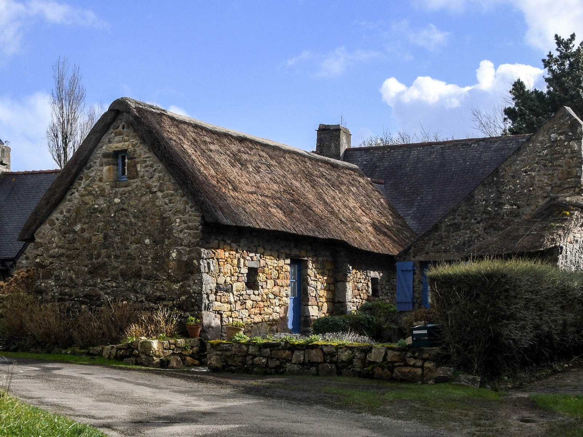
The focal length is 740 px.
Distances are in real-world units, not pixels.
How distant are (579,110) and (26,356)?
85.1 ft

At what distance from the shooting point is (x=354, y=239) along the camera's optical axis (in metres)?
18.1

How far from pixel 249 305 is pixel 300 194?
3772 mm

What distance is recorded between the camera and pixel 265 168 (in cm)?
1846

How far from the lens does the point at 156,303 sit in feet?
50.0

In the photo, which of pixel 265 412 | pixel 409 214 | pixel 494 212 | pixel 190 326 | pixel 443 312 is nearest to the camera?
pixel 265 412

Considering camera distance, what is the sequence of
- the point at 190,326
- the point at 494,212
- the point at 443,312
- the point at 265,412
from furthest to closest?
the point at 494,212, the point at 190,326, the point at 443,312, the point at 265,412

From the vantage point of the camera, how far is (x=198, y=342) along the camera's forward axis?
14.2m

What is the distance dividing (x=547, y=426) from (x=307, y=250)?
9.62 meters

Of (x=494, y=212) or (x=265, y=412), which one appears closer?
(x=265, y=412)

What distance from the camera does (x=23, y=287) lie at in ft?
55.8

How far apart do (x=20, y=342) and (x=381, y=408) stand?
938 centimetres

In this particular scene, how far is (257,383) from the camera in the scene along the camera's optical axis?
36.6ft

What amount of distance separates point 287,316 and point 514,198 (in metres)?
6.13

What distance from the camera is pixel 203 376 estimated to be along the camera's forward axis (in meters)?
11.9

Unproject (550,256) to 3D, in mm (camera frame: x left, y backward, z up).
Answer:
(-5145, -14698, -754)

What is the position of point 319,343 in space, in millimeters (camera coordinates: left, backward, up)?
(-462, -12213, -2062)

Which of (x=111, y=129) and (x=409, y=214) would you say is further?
(x=409, y=214)

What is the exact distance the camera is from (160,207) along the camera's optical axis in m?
15.4

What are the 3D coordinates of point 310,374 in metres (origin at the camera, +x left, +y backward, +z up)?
(-0.30, -12.13, -2.55)

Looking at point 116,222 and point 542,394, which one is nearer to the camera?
point 542,394

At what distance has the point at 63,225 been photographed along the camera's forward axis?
1684 cm

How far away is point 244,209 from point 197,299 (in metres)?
2.12
